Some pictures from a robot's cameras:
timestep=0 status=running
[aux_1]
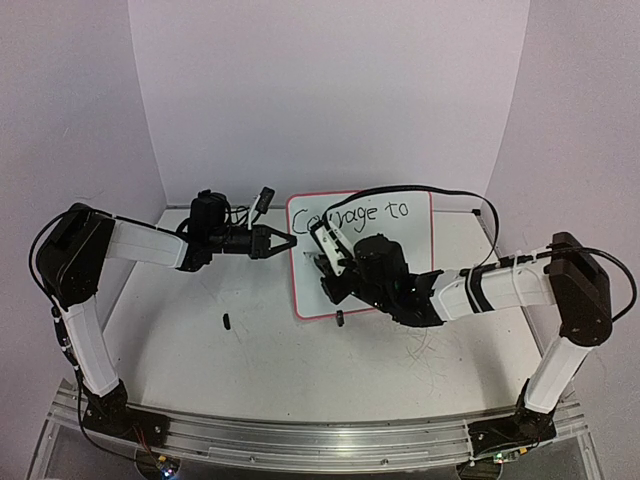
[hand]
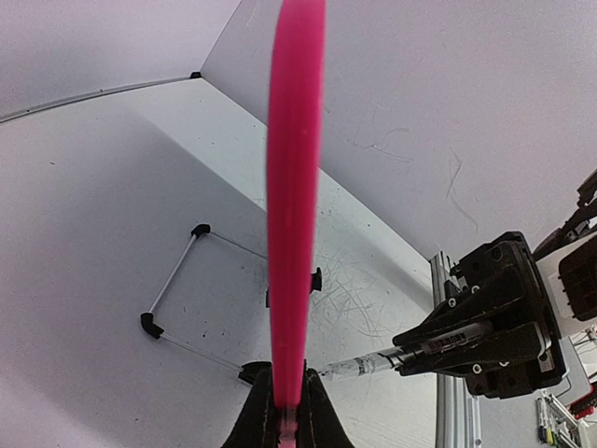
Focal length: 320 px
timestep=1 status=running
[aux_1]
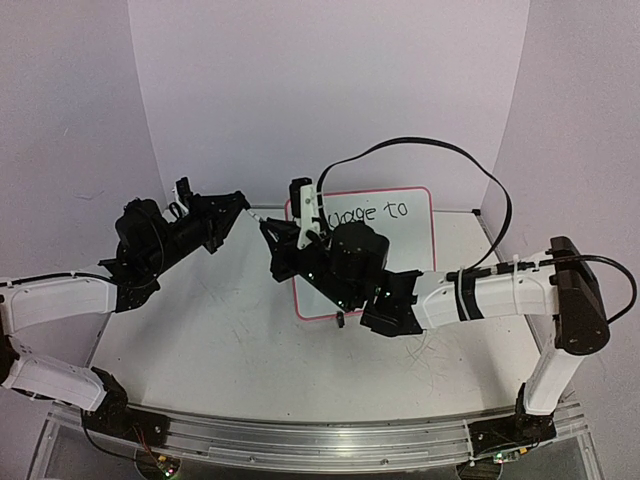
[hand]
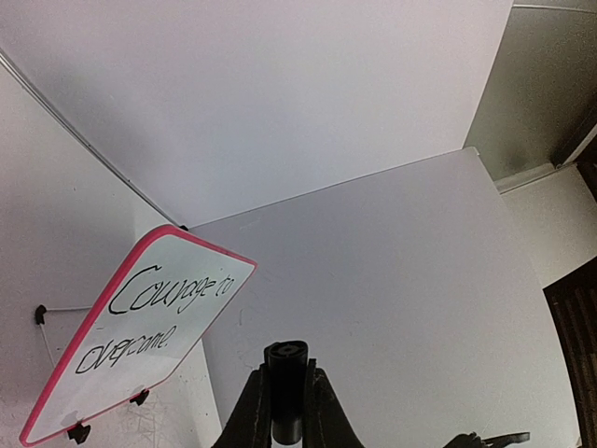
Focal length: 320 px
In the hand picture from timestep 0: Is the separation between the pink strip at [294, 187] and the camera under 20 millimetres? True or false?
False.
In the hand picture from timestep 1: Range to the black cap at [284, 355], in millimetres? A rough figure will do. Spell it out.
Eighty-five millimetres.
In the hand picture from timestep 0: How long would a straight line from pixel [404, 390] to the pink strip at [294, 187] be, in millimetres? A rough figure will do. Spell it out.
Four hundred thirty-four millimetres.
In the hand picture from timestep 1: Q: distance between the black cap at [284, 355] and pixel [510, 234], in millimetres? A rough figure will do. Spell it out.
Nine hundred sixty-eight millimetres.
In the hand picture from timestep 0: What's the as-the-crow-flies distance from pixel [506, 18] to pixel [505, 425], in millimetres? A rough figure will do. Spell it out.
Seven hundred eighty-nine millimetres.
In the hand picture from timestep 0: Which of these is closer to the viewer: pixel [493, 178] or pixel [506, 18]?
Pixel [506, 18].
